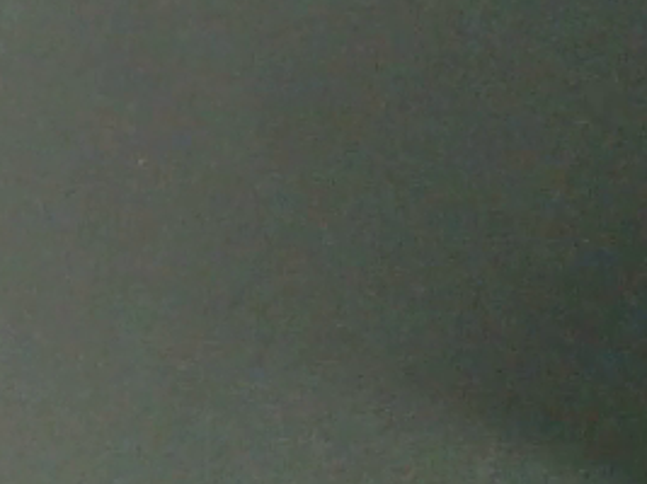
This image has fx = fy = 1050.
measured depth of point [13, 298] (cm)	22.8
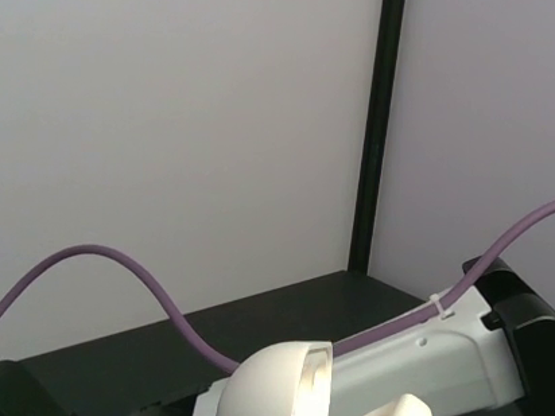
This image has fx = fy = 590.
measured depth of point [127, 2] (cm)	72.2
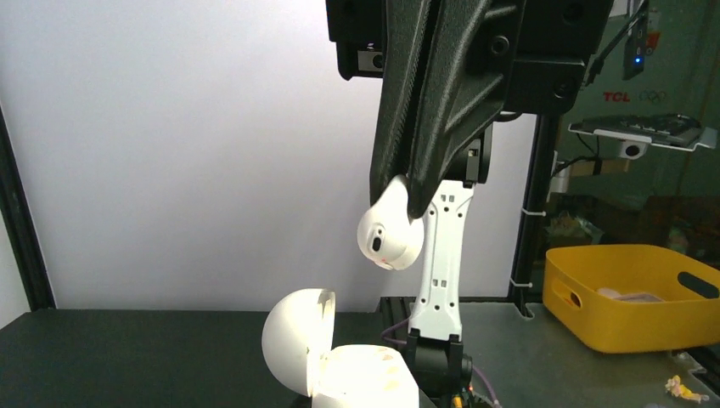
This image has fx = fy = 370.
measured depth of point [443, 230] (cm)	45.0
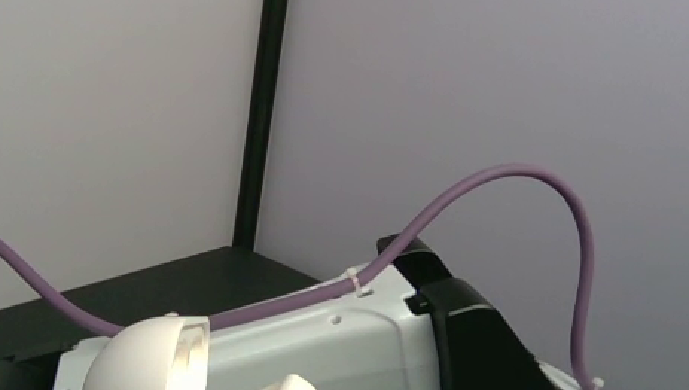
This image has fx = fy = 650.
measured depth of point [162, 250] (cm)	99.5
